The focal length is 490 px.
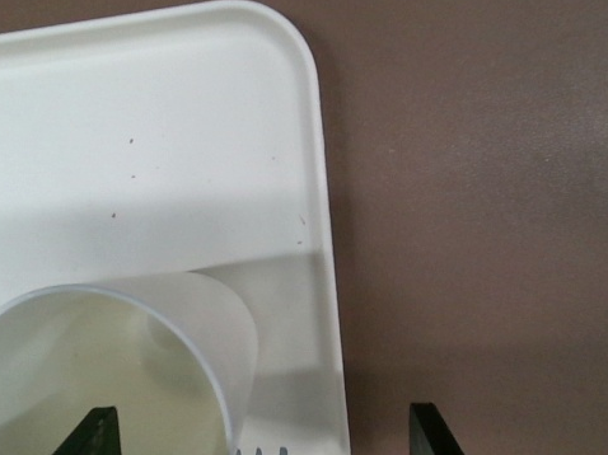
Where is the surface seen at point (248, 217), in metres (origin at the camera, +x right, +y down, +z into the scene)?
(-0.022, -0.004, 0.196)

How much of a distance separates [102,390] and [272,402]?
6.6 centimetres

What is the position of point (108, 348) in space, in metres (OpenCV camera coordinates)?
(-0.077, 0.048, 0.193)

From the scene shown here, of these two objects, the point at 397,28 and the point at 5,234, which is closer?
the point at 397,28

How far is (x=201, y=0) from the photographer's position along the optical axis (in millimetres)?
195

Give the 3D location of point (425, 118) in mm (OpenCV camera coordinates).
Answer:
(46, -41, 189)

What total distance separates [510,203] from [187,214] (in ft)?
0.415

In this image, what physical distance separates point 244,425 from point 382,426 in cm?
5.7

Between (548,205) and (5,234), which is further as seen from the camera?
(5,234)

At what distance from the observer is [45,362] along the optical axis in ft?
0.502

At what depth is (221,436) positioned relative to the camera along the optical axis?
18.1 cm

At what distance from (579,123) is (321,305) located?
0.389 ft

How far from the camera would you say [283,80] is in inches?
7.47

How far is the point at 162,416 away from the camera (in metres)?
0.192

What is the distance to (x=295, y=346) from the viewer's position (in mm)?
198

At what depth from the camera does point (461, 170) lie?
0.189 m

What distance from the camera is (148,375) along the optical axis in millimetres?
203

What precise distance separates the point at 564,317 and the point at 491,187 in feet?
0.188

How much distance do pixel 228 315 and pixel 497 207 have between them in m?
0.109

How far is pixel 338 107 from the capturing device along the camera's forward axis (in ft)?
0.631
